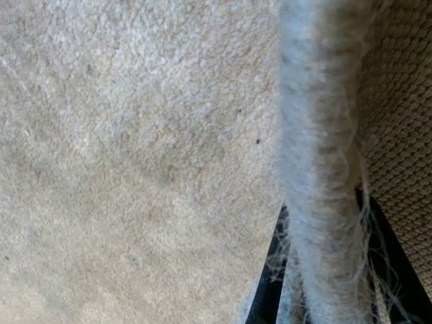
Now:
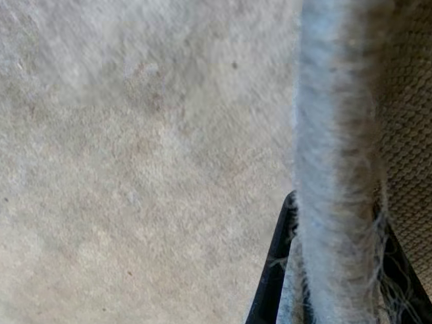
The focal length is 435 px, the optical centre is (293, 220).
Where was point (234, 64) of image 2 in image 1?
[257, 140]
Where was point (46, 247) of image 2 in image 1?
[47, 304]
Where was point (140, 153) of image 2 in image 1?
[152, 221]
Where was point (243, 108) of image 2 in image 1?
[265, 182]
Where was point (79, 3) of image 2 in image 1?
[92, 75]
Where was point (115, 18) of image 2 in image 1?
[131, 90]
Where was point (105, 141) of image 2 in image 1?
[115, 208]
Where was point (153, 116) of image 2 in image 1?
[168, 186]
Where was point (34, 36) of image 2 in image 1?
[43, 105]
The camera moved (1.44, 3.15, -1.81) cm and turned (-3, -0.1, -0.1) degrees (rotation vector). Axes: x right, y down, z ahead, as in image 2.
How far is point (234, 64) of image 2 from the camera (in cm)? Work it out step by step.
Match in image 1: (257, 140)
Lens distortion: small
With the camera's turn undone = (257, 140) rotated by (3, 0.1, 0.1) degrees = (258, 116)
Shift in y = 116 - 64 = 52 px
Pixels from centre = 116 - 220 = -104 px
Depth = (focal length × move down - pixels from centre × move ahead) / shift = (435 × 3.15 - (-104) × (-1.81)) / 52 = (1370.25 - 188.24) / 52 = 1182.01 / 52 = 22.7 cm
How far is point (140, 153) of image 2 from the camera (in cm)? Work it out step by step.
Match in image 1: (152, 221)
Lens distortion: small
With the camera's turn undone = (152, 221) rotated by (3, 0.1, 0.1) degrees = (153, 198)
Shift in y = 198 - 153 = 45 px
Pixels from centre = 198 - 220 = -22 px
Depth = (focal length × move down - pixels from centre × move ahead) / shift = (435 × 3.15 - (-22) × (-1.81)) / 45 = (1370.25 - 39.82) / 45 = 1330.43 / 45 = 29.6 cm
